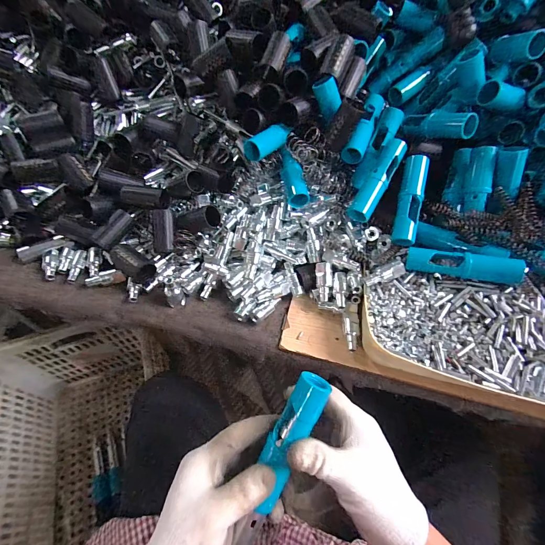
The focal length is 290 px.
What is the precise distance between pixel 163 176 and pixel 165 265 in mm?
194

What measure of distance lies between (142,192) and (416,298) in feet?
1.395

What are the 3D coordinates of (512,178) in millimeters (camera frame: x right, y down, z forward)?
(321, -125, 391)

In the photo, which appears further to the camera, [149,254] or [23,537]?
[23,537]

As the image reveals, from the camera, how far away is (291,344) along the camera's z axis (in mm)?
383

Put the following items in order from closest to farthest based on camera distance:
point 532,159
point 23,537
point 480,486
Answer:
point 532,159 < point 480,486 < point 23,537

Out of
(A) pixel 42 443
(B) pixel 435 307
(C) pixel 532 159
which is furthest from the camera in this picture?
(A) pixel 42 443

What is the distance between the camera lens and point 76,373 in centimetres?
85.9

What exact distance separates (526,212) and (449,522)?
45.8 cm

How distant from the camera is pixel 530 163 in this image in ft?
1.339

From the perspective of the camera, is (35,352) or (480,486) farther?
(35,352)

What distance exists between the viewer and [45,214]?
48.3 centimetres

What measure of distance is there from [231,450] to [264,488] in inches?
1.57

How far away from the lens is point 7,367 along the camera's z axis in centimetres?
73.7

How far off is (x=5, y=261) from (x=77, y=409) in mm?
636

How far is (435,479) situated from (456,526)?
0.061 metres

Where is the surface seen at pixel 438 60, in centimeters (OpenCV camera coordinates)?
(27.3, -34.9, 48.1)

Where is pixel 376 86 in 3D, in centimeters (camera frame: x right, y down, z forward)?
(18.1, -32.3, 50.9)

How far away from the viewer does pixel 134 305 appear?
415 mm

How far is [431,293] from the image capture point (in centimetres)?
36.7

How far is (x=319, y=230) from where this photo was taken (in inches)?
17.31

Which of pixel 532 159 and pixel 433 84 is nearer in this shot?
pixel 532 159

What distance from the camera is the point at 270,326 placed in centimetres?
40.2
